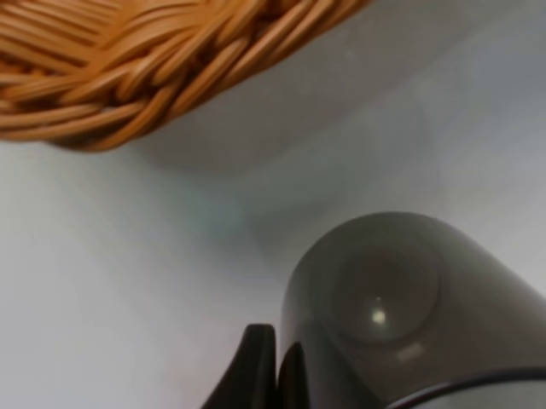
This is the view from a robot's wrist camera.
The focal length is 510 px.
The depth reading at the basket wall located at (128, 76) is 9.4 centimetres.
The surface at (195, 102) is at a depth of 9.7 centimetres.
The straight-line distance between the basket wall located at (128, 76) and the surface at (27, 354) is 12.9 centimetres.
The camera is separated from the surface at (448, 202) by 17.1 centimetres.
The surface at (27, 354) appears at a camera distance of 18.1 centimetres.
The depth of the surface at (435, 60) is 15.9 centimetres.
